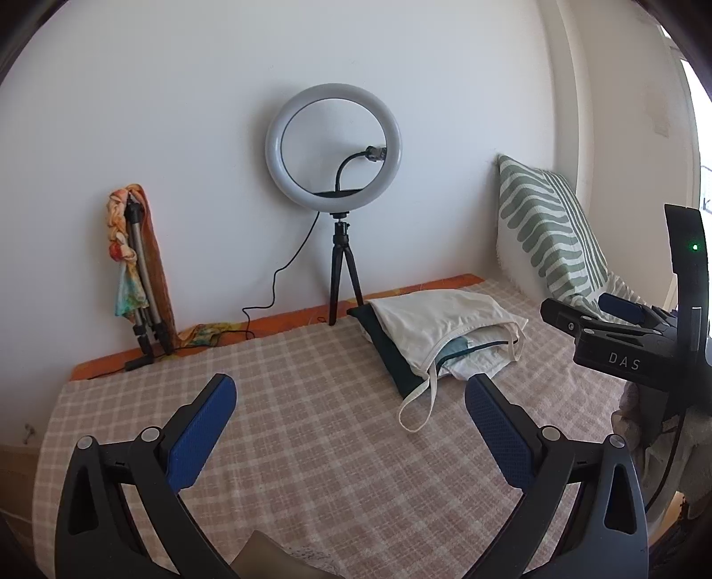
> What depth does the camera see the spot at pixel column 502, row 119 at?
From the lens, the spot at pixel column 502, row 119 is about 65.5cm away.
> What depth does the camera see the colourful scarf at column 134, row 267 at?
From the lens, the colourful scarf at column 134, row 267 is about 35.9cm away.
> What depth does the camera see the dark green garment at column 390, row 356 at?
From the lens, the dark green garment at column 390, row 356 is about 41.3cm away.
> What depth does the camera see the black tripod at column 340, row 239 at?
From the lens, the black tripod at column 340, row 239 is about 52.3cm away.
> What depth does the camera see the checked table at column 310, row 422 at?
From the lens, the checked table at column 310, row 422 is about 33.3cm away.
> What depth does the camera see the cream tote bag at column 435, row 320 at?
From the lens, the cream tote bag at column 435, row 320 is about 44.4cm away.
